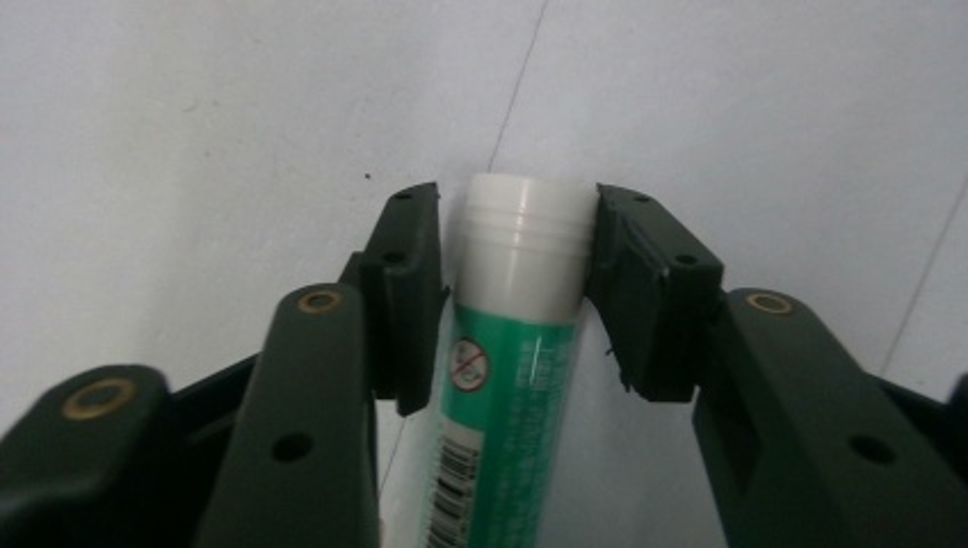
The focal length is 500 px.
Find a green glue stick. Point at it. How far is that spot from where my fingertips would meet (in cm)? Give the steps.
Where the fingertips would meet: at (506, 252), depth ≈ 10.8 cm
Green glue stick: at (528, 215), depth ≈ 9.1 cm
Forward = object depth - fingertip depth = 9.1 - 10.8 = -1.7 cm
Right of the fingertips ≈ 0.3 cm
Down from the fingertips ≈ -0.6 cm
Straight-line distance = sqrt(forward^2 + right^2 + down^2) = sqrt((-1.7)^2 + 0.3^2 + (-0.6)^2) = 1.8 cm
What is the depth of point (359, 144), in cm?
11.6
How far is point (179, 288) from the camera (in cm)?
12.5
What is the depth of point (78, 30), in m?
0.124
